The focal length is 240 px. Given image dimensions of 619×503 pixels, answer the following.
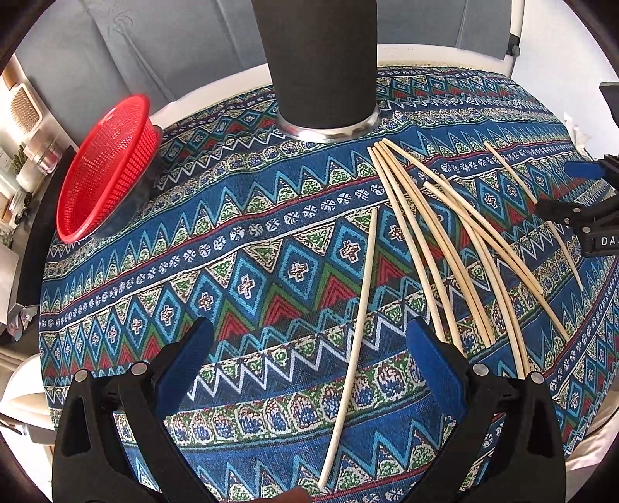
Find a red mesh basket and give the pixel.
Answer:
(104, 170)

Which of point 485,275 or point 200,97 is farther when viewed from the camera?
point 200,97

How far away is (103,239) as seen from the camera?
0.204 metres

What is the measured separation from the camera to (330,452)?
104 mm

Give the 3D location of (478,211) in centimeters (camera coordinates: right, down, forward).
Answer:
(14.2, -3.4, 16.1)

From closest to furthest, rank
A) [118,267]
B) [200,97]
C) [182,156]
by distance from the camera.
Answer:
[118,267]
[182,156]
[200,97]

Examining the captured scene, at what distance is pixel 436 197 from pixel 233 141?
20.7 centimetres

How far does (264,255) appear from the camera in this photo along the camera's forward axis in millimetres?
167

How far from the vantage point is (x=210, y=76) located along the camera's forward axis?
1.069 ft

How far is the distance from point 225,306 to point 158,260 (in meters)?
0.084

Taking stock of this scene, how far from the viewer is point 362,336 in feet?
0.447

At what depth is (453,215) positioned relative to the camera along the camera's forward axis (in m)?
0.162

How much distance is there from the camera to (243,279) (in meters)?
0.161

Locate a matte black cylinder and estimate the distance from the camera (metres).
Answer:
[318, 62], 0.145 metres

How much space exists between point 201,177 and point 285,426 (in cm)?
23.0

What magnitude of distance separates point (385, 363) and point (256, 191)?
0.544 feet

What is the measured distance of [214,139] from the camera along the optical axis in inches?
9.69

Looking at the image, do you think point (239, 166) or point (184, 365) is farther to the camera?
point (239, 166)

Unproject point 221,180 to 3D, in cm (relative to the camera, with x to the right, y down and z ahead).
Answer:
(-8.1, -6.7, 20.5)
